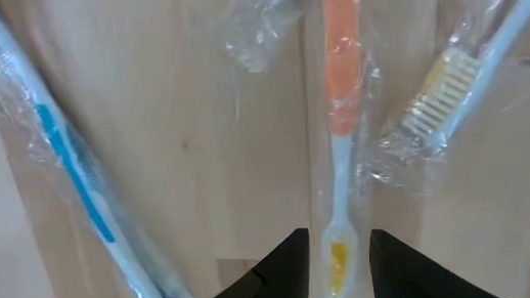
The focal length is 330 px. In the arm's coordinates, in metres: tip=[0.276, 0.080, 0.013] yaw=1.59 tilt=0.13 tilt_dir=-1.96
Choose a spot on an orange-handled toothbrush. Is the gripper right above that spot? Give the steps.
Orange-handled toothbrush: at (336, 154)
Going straight down, the gripper lands at: (342, 212)
Offset right in the image ≈ -0.004 m
Offset up in the image ≈ 0.024 m
Image right, in the arm's axes = (cos(yaw), sin(yaw)) = (cos(1.59), sin(1.59)) = (-0.019, 1.000)
Image up, in the arm's axes = (-sin(yaw), cos(yaw)) = (-1.000, -0.019)
Move = offset right × image right + offset up × image up = -0.004 × (-0.019, 1.000) + 0.024 × (-1.000, -0.019) = (-0.024, -0.004) m
Goal = tip + move = (0.276, 0.080) + (-0.024, -0.004) = (0.252, 0.076) m
Distance to move = √((-0.024)² + (-0.004)²) = 0.024 m
Lined up (within 0.02 m)? 0.024 ≥ 0.02, so no
